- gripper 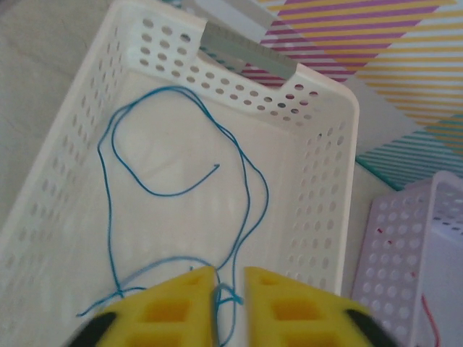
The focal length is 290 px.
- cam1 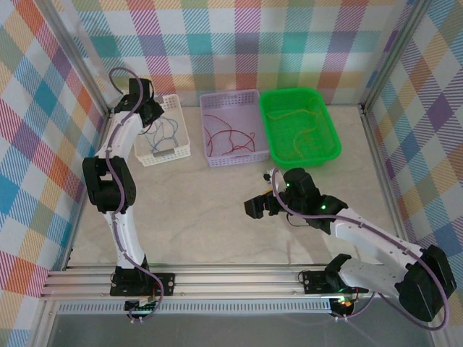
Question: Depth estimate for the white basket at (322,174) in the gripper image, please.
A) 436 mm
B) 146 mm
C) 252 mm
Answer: C

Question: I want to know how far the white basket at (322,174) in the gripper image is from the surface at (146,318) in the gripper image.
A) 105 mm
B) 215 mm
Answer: B

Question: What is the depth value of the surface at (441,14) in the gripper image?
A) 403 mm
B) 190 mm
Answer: B

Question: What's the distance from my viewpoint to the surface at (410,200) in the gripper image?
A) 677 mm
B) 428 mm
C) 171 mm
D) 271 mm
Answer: D

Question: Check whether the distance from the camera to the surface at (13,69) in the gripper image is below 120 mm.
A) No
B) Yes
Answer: A

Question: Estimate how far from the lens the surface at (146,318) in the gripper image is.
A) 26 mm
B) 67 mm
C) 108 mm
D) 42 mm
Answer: B

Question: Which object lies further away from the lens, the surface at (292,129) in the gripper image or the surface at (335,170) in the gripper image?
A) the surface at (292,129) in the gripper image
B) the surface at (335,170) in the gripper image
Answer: A

